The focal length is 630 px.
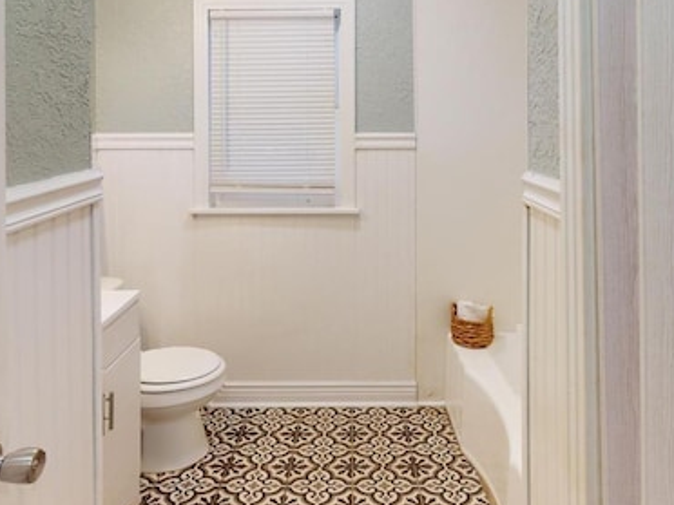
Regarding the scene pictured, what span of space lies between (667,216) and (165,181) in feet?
8.49

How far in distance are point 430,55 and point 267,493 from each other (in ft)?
6.84

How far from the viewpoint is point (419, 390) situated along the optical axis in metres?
3.16

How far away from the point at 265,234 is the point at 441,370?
1.10m

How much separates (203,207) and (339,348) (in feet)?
3.21

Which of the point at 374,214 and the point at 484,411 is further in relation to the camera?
the point at 374,214

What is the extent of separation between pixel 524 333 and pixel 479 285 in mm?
1824

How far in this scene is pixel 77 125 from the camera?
1261mm

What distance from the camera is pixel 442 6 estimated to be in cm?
301

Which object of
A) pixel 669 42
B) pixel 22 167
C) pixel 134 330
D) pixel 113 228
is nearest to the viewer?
pixel 669 42

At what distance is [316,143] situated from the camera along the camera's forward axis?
308cm

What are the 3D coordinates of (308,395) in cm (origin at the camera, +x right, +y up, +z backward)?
(-15, -72, -316)

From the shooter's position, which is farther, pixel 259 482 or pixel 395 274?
pixel 395 274

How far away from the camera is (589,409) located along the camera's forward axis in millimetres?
836

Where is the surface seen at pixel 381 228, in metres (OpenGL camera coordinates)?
(0.21, 0.12, -3.12)

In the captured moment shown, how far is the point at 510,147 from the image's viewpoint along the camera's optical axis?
3.08m

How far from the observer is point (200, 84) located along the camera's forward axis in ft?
9.84

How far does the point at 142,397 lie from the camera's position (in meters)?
2.31

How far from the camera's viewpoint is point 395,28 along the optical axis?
3.02 metres

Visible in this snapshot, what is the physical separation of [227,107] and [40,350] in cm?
214

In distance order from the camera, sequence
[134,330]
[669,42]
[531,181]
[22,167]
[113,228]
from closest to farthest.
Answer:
[669,42], [22,167], [531,181], [134,330], [113,228]

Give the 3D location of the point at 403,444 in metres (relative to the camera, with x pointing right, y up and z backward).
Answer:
(0.28, -0.83, -2.75)

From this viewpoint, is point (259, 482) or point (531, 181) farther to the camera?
point (259, 482)
